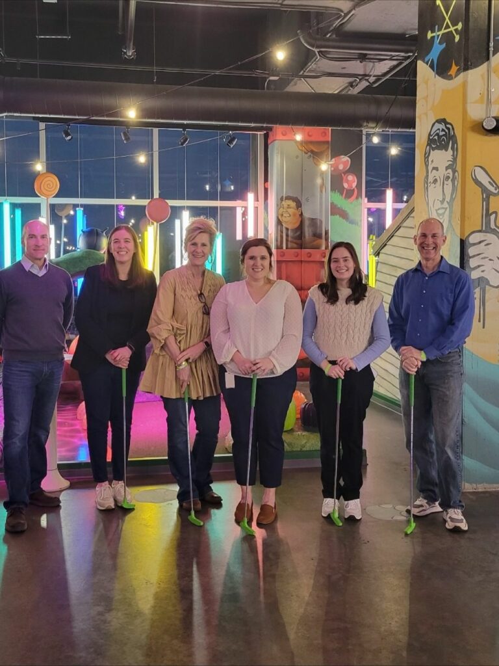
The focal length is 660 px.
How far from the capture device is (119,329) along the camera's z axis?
12.2ft

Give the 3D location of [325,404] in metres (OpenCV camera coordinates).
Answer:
(0.41, 0.39, 3.63)

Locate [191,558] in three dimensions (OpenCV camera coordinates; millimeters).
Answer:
(-274, 1073, 3164)

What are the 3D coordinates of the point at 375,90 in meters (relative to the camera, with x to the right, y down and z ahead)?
(1.91, -3.68, 10.11)

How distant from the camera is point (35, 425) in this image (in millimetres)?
3826

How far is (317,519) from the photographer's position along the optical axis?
3.69 m

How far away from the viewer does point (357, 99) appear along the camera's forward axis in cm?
757

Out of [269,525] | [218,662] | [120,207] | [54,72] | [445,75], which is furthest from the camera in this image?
[120,207]

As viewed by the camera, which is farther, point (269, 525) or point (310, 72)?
point (310, 72)

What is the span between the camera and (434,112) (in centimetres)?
444

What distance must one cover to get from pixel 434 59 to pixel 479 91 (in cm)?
49

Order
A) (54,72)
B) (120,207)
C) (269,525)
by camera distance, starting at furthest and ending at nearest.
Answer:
(120,207)
(54,72)
(269,525)

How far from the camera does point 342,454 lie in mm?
3684

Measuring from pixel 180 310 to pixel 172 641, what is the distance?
175 cm

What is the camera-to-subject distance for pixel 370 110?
761 centimetres

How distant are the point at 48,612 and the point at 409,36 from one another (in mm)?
6805

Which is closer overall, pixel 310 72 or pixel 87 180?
pixel 310 72

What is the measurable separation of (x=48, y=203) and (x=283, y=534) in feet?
30.4

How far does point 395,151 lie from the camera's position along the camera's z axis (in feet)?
39.6

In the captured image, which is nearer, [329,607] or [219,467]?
[329,607]

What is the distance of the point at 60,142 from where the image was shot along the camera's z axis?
11664mm

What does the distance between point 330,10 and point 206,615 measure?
5.39m

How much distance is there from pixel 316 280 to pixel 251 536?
6547 millimetres
